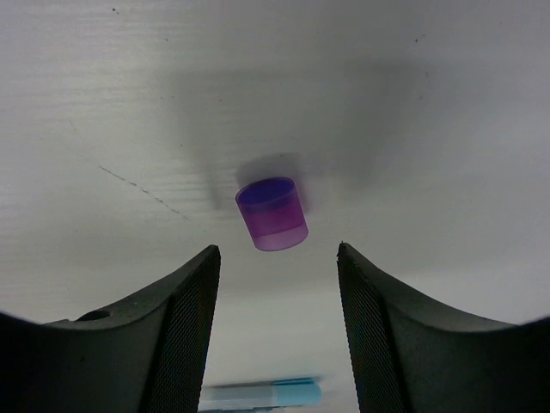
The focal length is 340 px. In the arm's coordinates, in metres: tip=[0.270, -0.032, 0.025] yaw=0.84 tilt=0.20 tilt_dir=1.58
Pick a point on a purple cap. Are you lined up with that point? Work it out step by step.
Purple cap: pixel (272, 213)
Spot straight below the gripper: (275, 244)
Gap right in the image ≈ -0.001 m
Gap up in the image ≈ 0.016 m
Image right, in the arm's axes = (cos(yaw), sin(yaw)) = (cos(0.84), sin(0.84)) = (0.667, 0.745)
Image up, in the arm's axes = (-sin(yaw), cos(yaw)) = (-0.745, 0.667)
Move = gap right × image right + gap up × image up = -0.001 × (0.667, 0.745) + 0.016 × (-0.745, 0.667) = (-0.013, 0.010) m
Target = tip + move = (0.270, -0.032) + (-0.013, 0.010) = (0.257, -0.022) m
Length of the move = √((-0.013)² + 0.010²) = 0.016 m
Lined up (within 0.02 m)? 0.016 < 0.02, so yes
